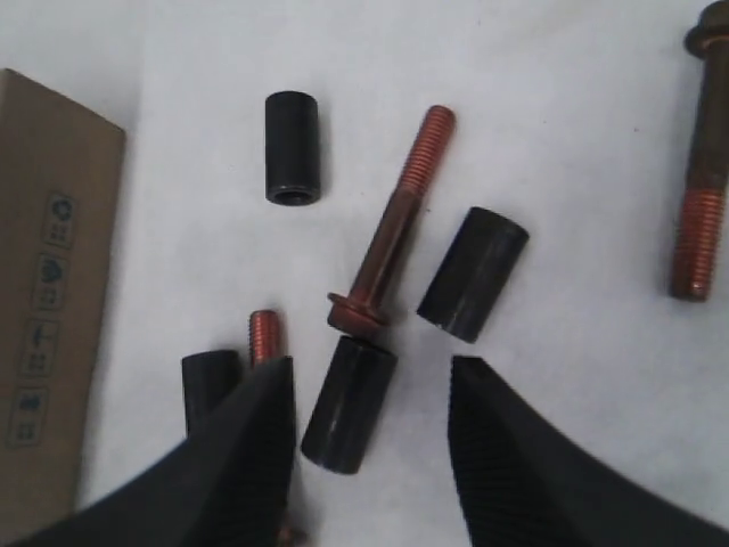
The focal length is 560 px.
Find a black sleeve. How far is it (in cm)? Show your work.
Position in the image: (347, 405)
Opposite edges: (325, 469), (372, 343)
Apparent size = sqrt((372 - 325)**2 + (469 - 343)**2) = 134 px
True size ~ 3.5 cm
Distance from the camera = focal length * true size / apparent size = 560 * 3.5 / 134 = 14.6 cm
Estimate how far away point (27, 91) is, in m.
0.18
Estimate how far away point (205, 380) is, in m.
0.17
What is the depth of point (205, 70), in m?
0.21
